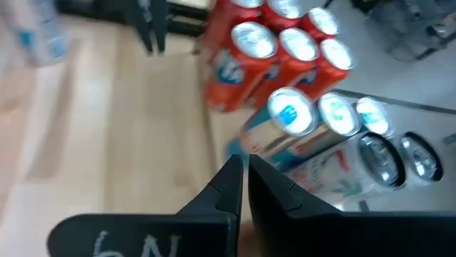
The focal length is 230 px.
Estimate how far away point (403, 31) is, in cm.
271.1
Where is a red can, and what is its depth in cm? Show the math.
Position in the image: (318, 23)
Edges: (308, 13), (334, 37)
Size in pixels = sqrt((334 - 308)**2 + (37 - 13)**2) = 35 px
Actual size ~ 5.3 cm
Distance = focal length * actual size / size in pixels = 230 * 5.3 / 35 = 34.8 cm
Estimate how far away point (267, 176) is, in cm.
8.0
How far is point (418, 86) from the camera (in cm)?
256.8
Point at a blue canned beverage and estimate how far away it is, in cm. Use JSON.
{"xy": [37, 27], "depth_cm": 28.5}
